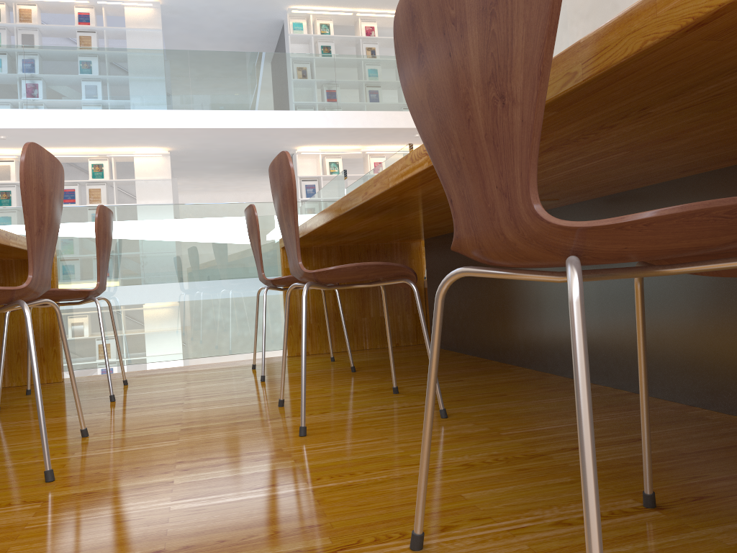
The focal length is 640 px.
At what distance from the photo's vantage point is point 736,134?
1047 mm

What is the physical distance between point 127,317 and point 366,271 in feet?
6.13

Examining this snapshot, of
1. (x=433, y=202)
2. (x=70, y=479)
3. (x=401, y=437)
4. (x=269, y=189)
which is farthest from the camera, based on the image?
(x=269, y=189)

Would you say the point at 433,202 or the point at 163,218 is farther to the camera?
the point at 163,218

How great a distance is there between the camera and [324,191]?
19.4ft

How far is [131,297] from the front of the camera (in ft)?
10.1

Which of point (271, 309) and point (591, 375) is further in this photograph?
point (271, 309)

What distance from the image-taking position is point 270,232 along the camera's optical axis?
3.30m

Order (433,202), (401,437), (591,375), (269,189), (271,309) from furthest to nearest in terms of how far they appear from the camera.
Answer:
(269,189), (271,309), (591,375), (433,202), (401,437)

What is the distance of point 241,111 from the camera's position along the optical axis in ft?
25.6

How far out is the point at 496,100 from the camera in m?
0.59

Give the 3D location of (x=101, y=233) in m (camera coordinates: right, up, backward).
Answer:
(-0.95, 0.15, -2.27)

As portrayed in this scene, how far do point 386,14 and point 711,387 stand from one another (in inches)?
355

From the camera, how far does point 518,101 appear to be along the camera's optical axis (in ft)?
1.83

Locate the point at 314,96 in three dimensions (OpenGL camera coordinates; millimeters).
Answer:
(-686, 2307, -8169)

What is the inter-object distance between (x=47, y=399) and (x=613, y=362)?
6.49ft

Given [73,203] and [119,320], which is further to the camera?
[73,203]

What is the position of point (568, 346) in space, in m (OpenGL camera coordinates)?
(0.65, -0.23, -2.07)

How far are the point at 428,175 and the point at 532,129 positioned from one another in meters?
0.71

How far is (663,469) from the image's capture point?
110cm

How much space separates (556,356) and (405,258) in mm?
1405

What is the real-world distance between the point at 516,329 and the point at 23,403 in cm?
182

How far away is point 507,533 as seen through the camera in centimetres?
87
